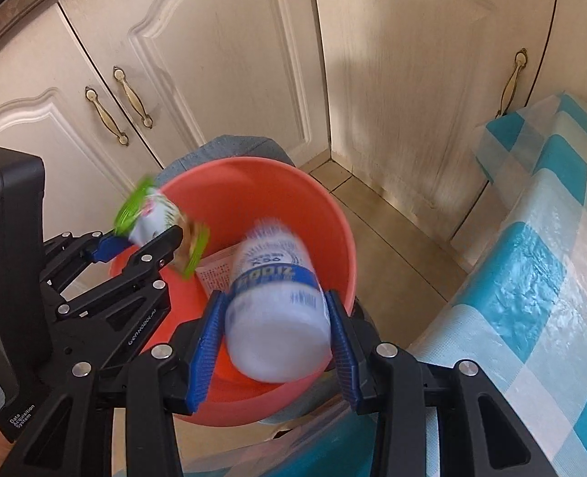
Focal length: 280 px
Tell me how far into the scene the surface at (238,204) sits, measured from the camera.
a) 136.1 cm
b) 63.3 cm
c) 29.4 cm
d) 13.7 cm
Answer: c)
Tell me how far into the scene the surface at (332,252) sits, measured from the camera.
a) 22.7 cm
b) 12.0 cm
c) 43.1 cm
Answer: a)
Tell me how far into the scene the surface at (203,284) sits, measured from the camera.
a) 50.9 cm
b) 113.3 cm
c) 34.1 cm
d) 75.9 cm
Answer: c)
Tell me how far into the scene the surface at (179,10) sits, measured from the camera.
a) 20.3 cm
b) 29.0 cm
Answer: b)
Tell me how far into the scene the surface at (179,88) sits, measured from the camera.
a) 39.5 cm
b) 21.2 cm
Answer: a)
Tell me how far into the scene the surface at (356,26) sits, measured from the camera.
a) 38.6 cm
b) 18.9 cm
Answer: a)
